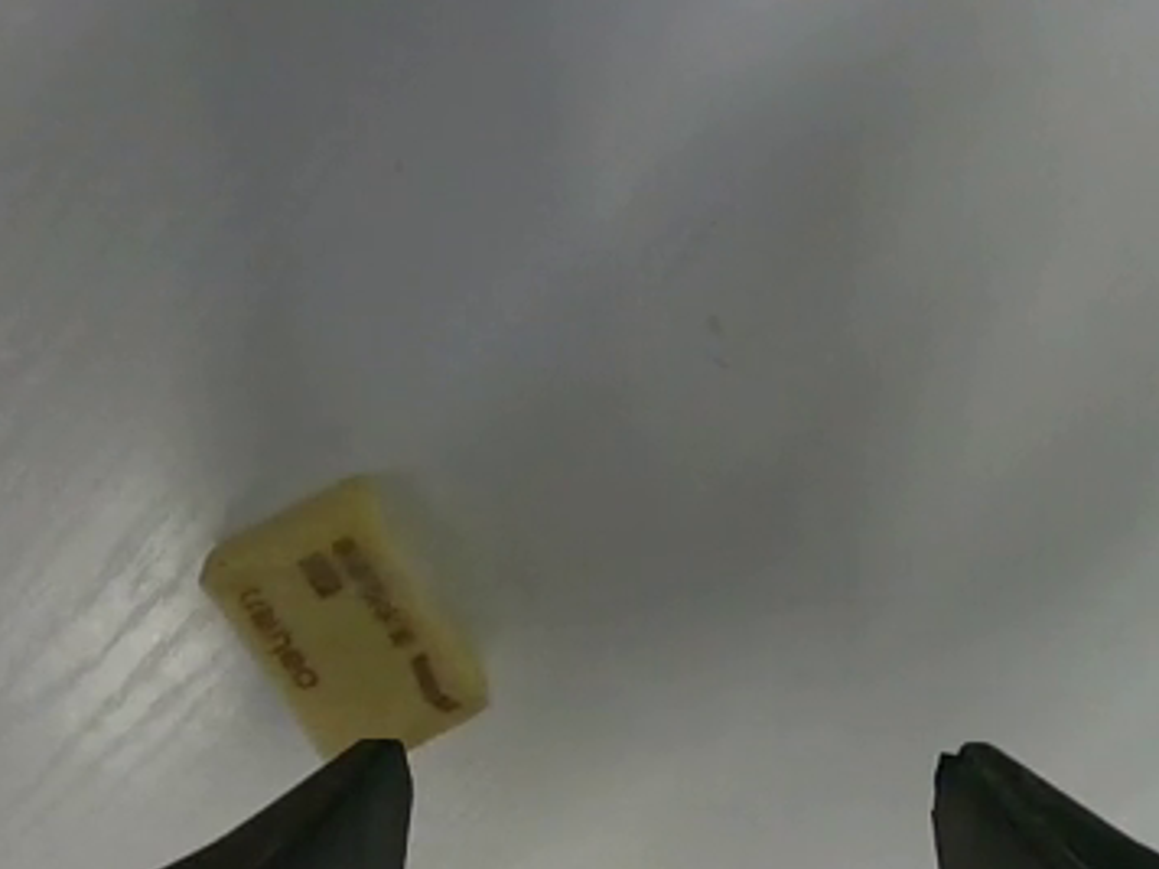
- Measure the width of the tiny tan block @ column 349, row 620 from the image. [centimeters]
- Approximately 2.1 centimeters.
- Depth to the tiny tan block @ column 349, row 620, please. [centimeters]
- Approximately 15.3 centimeters.
